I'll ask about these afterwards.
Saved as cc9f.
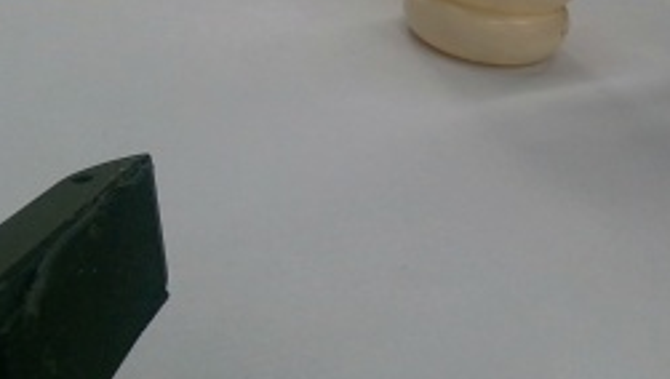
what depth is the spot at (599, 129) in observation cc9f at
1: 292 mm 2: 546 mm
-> 1
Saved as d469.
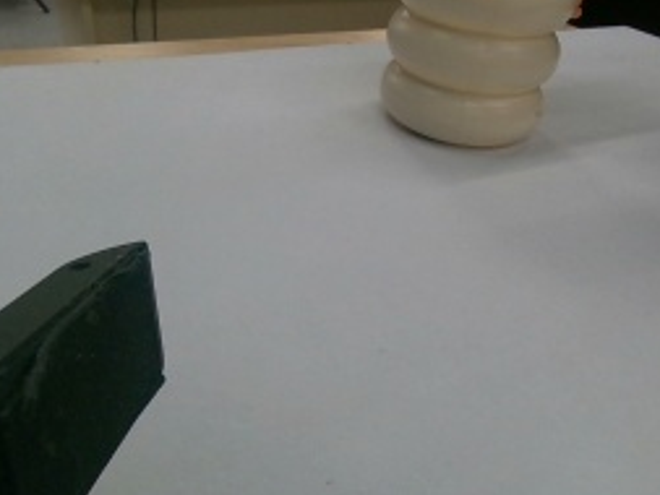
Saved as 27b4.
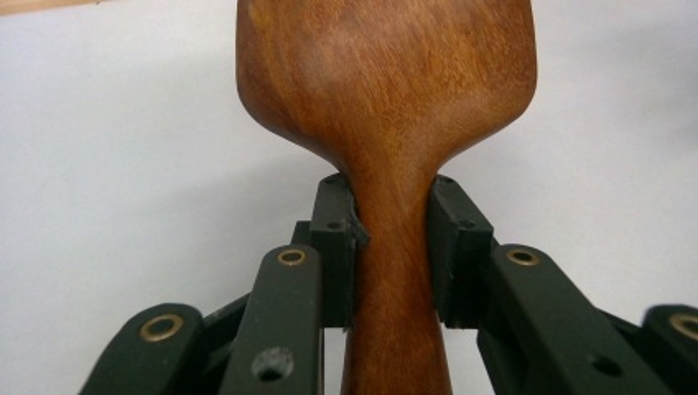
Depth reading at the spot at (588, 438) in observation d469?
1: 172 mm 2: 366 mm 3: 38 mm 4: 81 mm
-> 1
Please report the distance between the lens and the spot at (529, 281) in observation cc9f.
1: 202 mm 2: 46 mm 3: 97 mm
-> 1
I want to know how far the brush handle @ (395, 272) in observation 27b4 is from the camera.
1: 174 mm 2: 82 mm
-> 2
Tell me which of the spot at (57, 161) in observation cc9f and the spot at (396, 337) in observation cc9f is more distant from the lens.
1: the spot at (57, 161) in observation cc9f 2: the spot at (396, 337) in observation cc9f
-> 1
